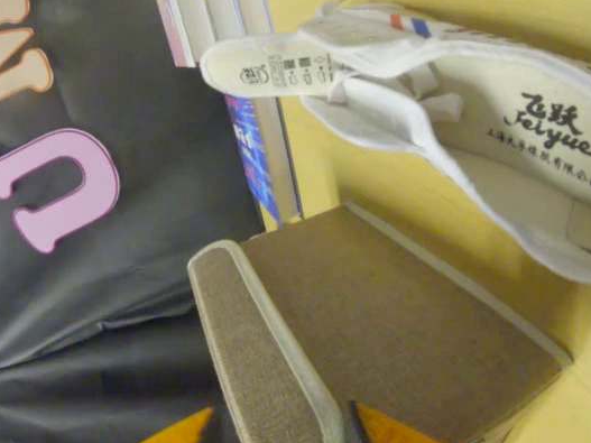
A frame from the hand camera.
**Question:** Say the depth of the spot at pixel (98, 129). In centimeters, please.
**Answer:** 73.0 centimeters

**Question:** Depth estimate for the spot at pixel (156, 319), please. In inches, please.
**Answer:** 37.5 inches

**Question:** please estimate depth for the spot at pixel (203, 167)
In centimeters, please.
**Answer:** 86.8 centimeters

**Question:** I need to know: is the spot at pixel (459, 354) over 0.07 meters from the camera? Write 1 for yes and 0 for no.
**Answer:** 1

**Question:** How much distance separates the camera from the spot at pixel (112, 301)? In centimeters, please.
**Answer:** 95.2 centimeters

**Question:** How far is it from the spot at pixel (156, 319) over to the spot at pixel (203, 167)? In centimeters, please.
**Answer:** 49.9 centimeters

